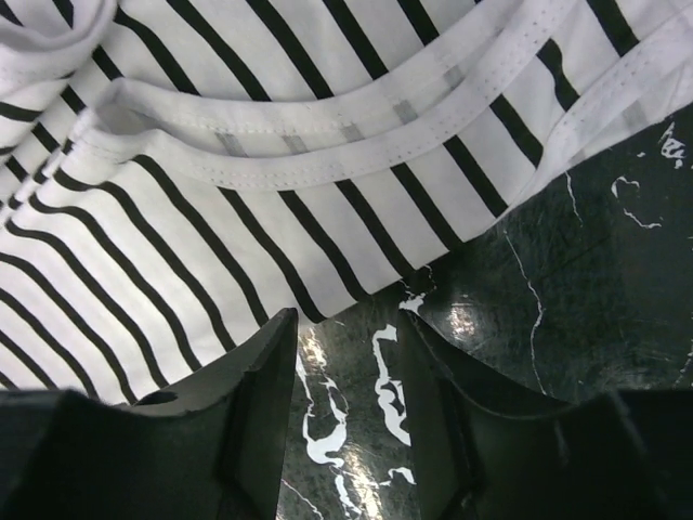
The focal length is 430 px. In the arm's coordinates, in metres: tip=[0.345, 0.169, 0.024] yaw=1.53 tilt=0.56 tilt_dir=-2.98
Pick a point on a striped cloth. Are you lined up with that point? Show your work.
Striped cloth: pixel (220, 163)
Spot straight below the gripper: (351, 303)
Error right in the image ~ -0.043 m
Error up in the image ~ 0.053 m
Image right, in the arm's axes = (cos(yaw), sin(yaw)) = (cos(1.53), sin(1.53)) = (0.041, 0.999)
Image up, in the arm's axes = (-sin(yaw), cos(yaw)) = (-0.999, 0.041)
Move = error right * image right + error up * image up = -0.043 * (0.041, 0.999) + 0.053 * (-0.999, 0.041) = (-0.055, -0.041) m
Goal = tip + move = (0.345, 0.169) + (-0.055, -0.041) = (0.290, 0.128) m
Length of the move = sqrt((-0.055)**2 + (-0.041)**2) = 0.069 m
Lined up (within 0.02 m)? 0.069 >= 0.02, so no
